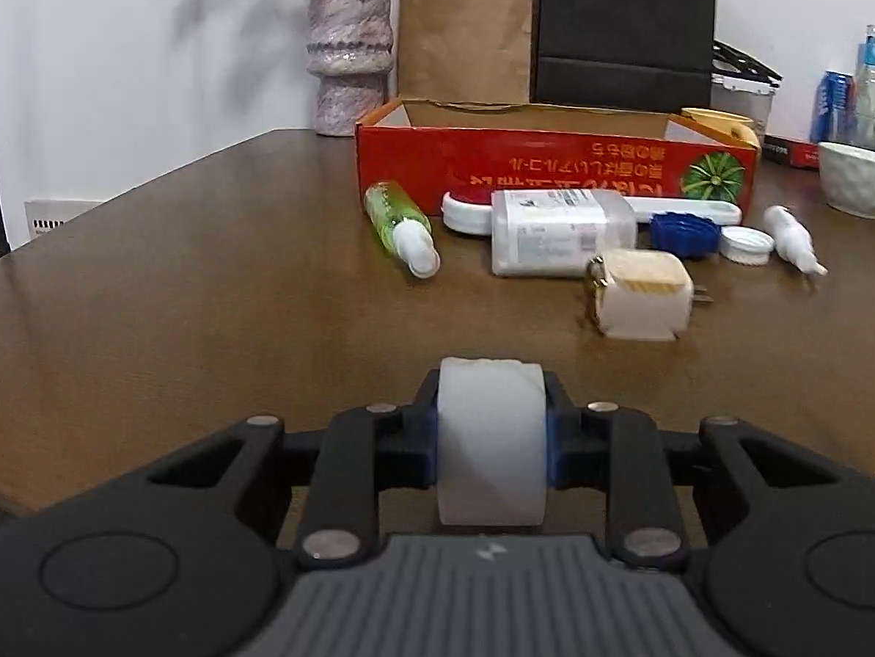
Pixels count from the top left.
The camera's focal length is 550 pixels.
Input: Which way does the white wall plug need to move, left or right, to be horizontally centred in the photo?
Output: left
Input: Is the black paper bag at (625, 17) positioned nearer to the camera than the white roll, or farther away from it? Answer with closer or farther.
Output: farther
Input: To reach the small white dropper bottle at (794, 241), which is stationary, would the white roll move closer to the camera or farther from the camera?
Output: farther
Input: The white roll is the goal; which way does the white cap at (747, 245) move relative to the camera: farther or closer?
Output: closer
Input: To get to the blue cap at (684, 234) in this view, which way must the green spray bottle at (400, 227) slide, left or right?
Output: right
